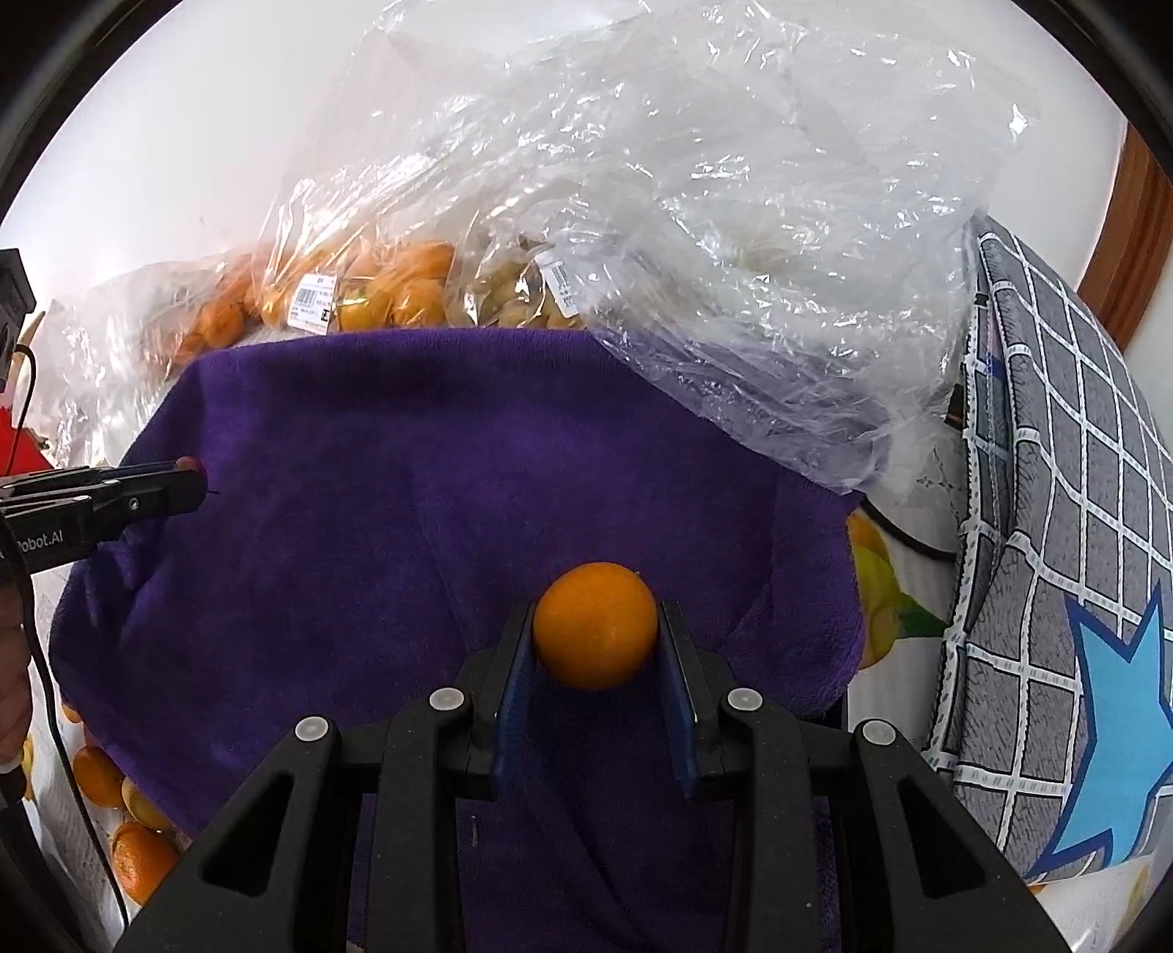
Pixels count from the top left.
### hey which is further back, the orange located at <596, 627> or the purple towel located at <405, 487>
I'd go with the purple towel.

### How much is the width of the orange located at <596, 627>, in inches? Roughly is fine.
Just about 1 inch.

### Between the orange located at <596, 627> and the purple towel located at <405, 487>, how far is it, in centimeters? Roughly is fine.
That's roughly 11 centimeters.

